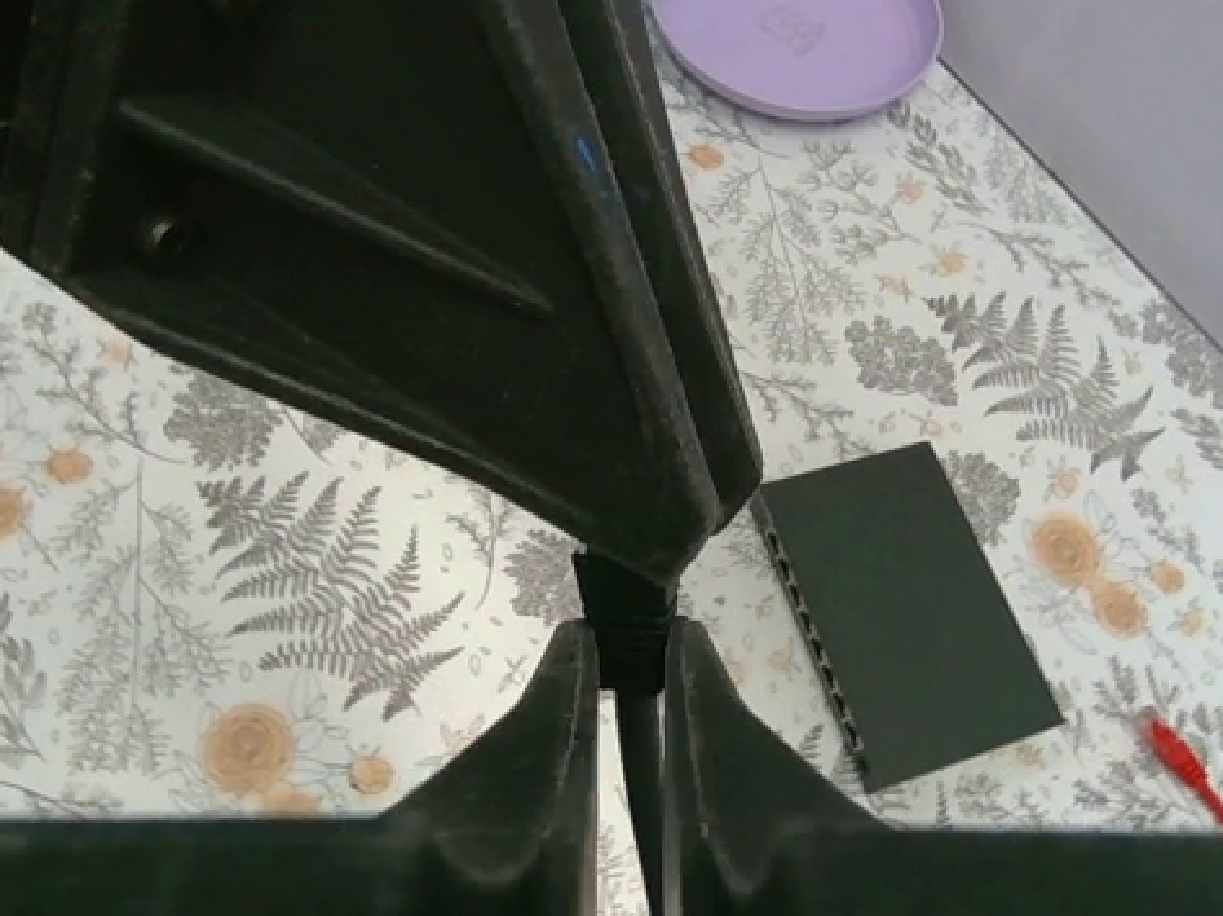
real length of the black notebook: 156 millimetres
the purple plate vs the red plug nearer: the red plug
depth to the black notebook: 498 millimetres
